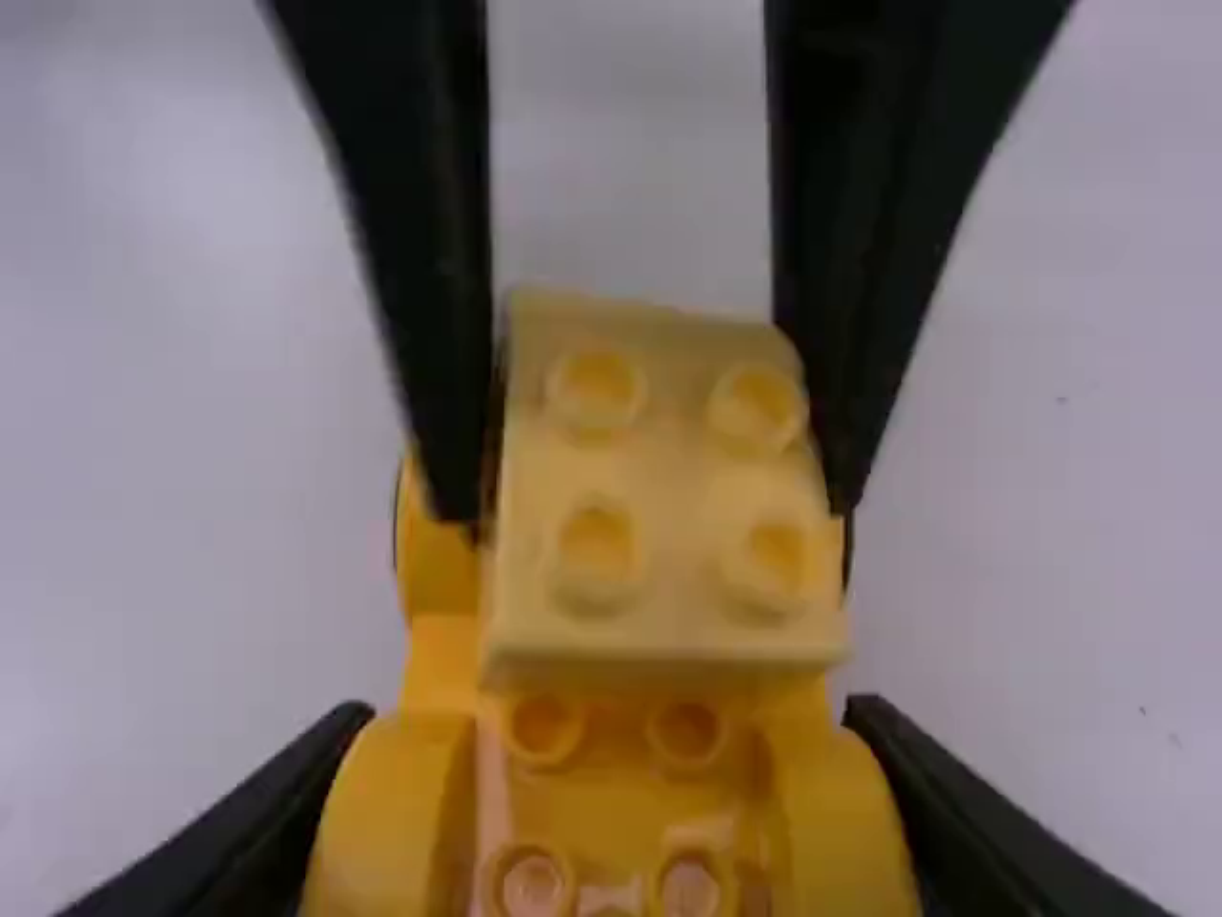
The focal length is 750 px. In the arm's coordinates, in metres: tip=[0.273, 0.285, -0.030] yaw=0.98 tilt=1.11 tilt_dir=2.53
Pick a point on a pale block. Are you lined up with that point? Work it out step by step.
Pale block: at (661, 486)
Going straight down, the gripper lands at: (618, 742)
Offset right in the picture ~ 0.003 m
Offset up in the picture ~ 0.015 m
Picture right, in the arm's axes = (cos(yaw), sin(yaw)) = (cos(0.98), sin(0.98)) = (0.557, 0.830)
Picture up, in the arm's axes = (-sin(yaw), cos(yaw)) = (-0.830, 0.557)
Move = offset right * picture right + offset up * picture up = 0.003 * (0.557, 0.830) + 0.015 * (-0.830, 0.557) = (-0.011, 0.011) m
Goal = tip + move = (0.273, 0.285) + (-0.011, 0.011) = (0.262, 0.296) m
Distance to move = sqrt((-0.011)**2 + 0.011**2) = 0.016 m
Lined up (within 0.02 m)? 0.016 < 0.02, so yes
